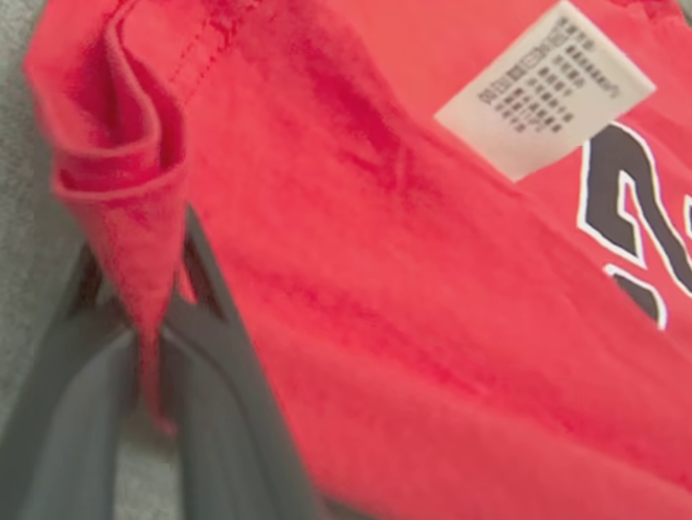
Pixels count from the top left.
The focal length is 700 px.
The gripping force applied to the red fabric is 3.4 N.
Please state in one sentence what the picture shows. The picture shows a gripper pinching part of a red garment that rests on a grey surface.
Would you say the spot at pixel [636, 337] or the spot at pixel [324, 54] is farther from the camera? the spot at pixel [636, 337]
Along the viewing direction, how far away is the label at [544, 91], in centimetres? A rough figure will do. 15 centimeters
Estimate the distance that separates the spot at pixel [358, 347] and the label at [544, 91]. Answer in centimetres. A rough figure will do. 6 centimeters
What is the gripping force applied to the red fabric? The gripping force applied to the red fabric is 3.4 N.
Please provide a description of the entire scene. A red garment lies spread over a grey surface, with a white label and part of a dark print outlined in white visible toward the right. At the lower left, the dark grey fingers of a gripper are pinching a fold of the fabric.
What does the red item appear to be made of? It appears to be made of soft woven or knitted fabric.
